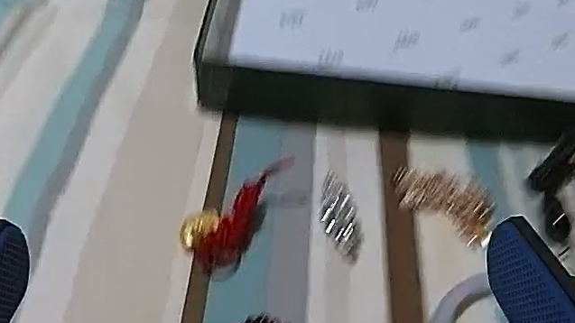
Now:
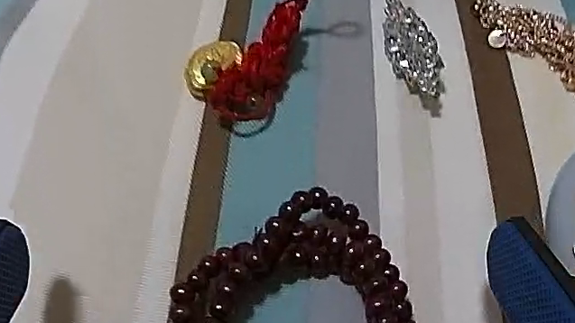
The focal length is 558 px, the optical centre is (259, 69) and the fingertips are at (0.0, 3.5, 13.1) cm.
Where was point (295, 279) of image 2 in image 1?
out of view
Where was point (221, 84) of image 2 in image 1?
[203, 243]
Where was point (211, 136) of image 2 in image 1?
[196, 281]
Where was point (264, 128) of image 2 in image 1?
[233, 272]
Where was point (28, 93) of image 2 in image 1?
[70, 246]
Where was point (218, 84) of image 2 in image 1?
[201, 243]
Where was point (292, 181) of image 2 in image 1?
[249, 308]
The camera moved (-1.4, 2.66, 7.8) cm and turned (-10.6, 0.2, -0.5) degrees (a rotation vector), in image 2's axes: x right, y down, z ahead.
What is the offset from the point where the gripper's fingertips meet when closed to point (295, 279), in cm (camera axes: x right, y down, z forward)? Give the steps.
Match in image 1: out of view, so can't triangulate
Estimated depth ≈ 12.6 cm
Right of the camera ≈ 0.9 cm
Down from the camera ≈ 5.0 cm
Offset = (right, down, depth) - fingertips = (0.9, 5.0, 12.6) - (0.0, 3.5, 13.1) = (0.9, 1.5, -0.5) cm
Would closing now pinch that exact spot? maybe
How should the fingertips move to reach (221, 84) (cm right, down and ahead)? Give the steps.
Match in image 1: (203, 243)
Lens distortion: too large to triangulate
Estimated depth ≈ 15.5 cm
Right of the camera = (x - centre x) · depth / focal length = (221 - 259) · 15.5 / 558 = -1.1 cm
Down from the camera = (y - centre y) · depth / focal length = (84 - 69) · 15.5 / 558 = 0.4 cm
Offset = (right, down, depth) - fingertips = (-1.1, 0.4, 15.5) - (0.0, 3.5, 13.1) = (-1.1, -3.1, 2.4) cm
Would closing now pinch that exact spot? no
